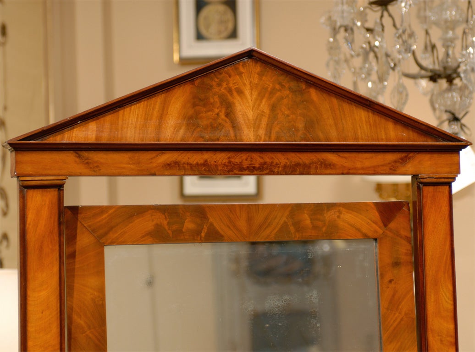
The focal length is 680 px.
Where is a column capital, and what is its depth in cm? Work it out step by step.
Position in the image: (42, 182)
Edges: (18, 182), (65, 181)
Size in pixels = √((65 − 18)² + (182 − 181)²) = 47 px
True size ≈ 9.0 cm
Depth = focal length × true size ÷ size in pixels = 680 × 9.0 ÷ 47 = 130.2 cm
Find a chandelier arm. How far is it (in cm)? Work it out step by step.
Position in the image: (426, 68)
Edges: (412, 56), (441, 77)
Size in pixels = √((441 − 412)² + (77 − 56)²) = 36 px
True size ≈ 14.2 cm
Depth = focal length × true size ÷ size in pixels = 680 × 14.2 ÷ 36 = 268.2 cm
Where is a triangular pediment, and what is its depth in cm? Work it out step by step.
Position in the image: (244, 112)
Edges: (8, 141), (466, 141)
Size in pixels = 466 − 8 = 458 px
True size ≈ 93.5 cm
Depth = focal length × true size ÷ size in pixels = 680 × 93.5 ÷ 458 = 138.8 cm
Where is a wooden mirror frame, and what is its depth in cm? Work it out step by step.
Position in the image: (233, 148)
Edges: (13, 174), (459, 161)
Size in pixels = √((459 − 13)² + (174 − 161)²) = 446 px
True size ≈ 90.4 cm
Depth = focal length × true size ÷ size in pixels = 680 × 90.4 ÷ 446 = 137.8 cm
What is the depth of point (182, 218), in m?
1.361
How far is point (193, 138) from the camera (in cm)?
135.4
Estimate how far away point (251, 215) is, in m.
1.379
